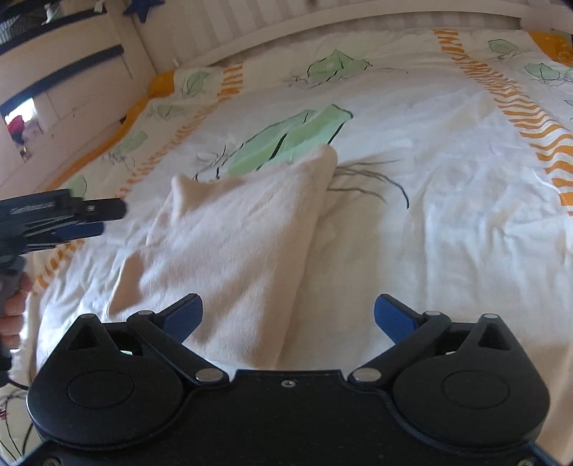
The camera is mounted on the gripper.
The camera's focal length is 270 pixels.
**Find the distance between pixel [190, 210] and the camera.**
Seen from the camera, pixel [190, 210] lies at a depth of 10.7 inches.

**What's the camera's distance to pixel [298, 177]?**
Pixel [298, 177] is at a depth of 9.4 inches.

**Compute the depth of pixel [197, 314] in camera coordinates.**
Pixel [197, 314] is at a depth of 4.7 inches.

